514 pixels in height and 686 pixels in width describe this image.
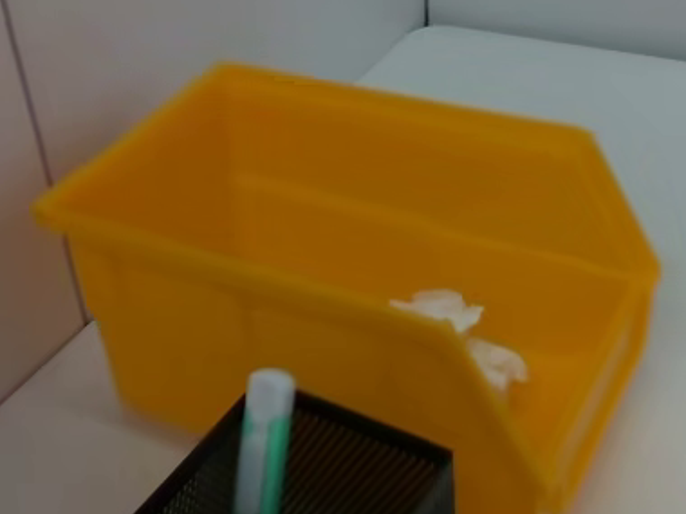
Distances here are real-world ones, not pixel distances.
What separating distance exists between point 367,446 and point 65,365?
236 millimetres

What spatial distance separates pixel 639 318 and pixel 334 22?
32.7cm

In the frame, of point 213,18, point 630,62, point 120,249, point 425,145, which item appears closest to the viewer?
point 120,249

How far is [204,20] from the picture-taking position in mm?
582

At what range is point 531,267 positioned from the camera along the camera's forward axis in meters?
0.487

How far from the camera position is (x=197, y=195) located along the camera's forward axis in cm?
51.9

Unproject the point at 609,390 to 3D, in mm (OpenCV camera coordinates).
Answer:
(106, 54, 449)

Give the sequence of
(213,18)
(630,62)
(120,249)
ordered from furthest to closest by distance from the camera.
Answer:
1. (630,62)
2. (213,18)
3. (120,249)

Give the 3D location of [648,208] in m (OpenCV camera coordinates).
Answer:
(0.166, -0.027, 0.608)

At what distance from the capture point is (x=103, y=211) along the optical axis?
461mm

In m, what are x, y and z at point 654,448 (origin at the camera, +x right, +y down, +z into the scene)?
(0.129, 0.080, 0.468)

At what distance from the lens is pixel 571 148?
0.451 m

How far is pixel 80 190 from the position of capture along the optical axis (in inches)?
17.53

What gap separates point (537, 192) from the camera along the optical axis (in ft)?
1.536

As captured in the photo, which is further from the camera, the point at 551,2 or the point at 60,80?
the point at 551,2

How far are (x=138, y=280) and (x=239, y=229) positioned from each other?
13.1 centimetres

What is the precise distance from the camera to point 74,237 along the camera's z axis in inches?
16.87

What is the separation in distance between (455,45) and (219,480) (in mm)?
503

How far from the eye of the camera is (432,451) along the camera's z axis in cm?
33.1

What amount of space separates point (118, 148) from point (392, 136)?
12.0 cm

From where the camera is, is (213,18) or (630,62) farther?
(630,62)

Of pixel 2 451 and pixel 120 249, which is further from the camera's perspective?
pixel 2 451

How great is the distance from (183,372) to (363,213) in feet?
0.391
